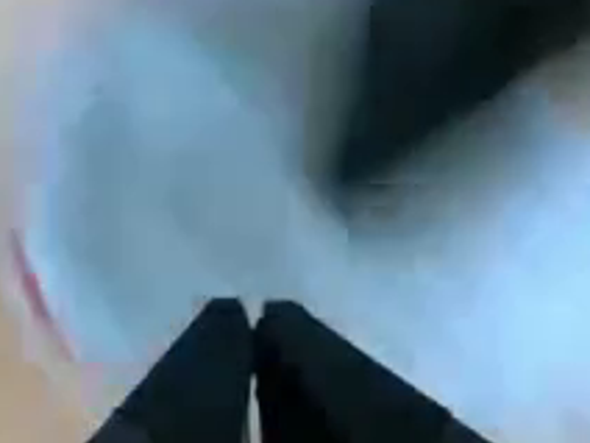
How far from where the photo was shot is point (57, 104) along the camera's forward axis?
227 mm

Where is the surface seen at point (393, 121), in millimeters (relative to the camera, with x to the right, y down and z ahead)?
(13, -13, 123)

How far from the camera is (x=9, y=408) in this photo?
0.222m

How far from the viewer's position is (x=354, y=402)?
7.9 centimetres

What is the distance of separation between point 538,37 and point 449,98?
0.013m

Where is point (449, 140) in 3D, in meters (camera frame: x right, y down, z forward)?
(0.020, -0.011, 0.124)

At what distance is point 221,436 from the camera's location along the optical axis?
0.071m

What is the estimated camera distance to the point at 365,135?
12.7 centimetres

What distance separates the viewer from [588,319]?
0.262 meters

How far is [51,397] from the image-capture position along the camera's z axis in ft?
0.736

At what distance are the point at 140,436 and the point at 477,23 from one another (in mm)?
67

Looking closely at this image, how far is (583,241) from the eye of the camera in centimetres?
26.2

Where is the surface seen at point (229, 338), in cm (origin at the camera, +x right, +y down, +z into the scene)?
(-0.7, 1.2, 9.2)

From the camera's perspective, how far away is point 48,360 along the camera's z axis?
0.224 meters
